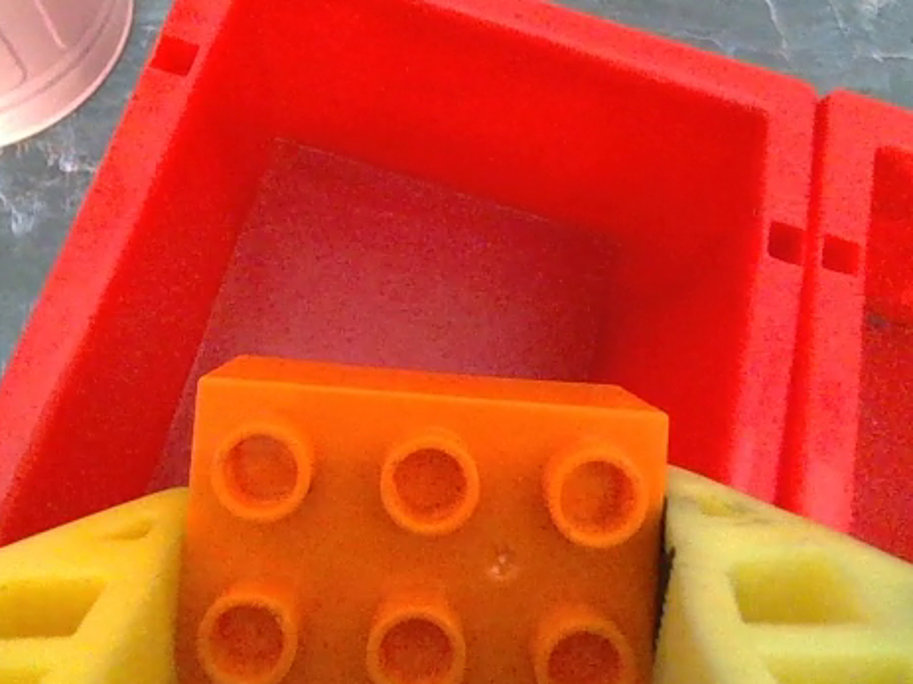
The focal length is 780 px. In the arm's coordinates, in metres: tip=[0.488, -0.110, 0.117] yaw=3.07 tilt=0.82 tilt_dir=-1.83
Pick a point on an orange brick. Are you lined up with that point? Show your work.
Orange brick: at (428, 539)
Going straight down, the gripper lands at: (424, 521)
Offset right in the image ~ -0.003 m
Offset up in the image ~ -0.001 m
Image right, in the arm's axes = (cos(yaw), sin(yaw)) = (cos(3.07), sin(3.07)) = (-0.997, 0.072)
Image up, in the arm's axes = (-sin(yaw), cos(yaw)) = (-0.072, -0.997)
Move = offset right * image right + offset up * image up = -0.003 * (-0.997, 0.072) + (-0.001) * (-0.072, -0.997) = (0.003, 0.001) m
New position = tip + move = (0.488, -0.110) + (0.003, 0.001) = (0.491, -0.109) m
Length of the move = sqrt(0.003**2 + 0.001**2) = 0.003 m
Lined up (within 0.02 m)? 0.003 < 0.02, so yes
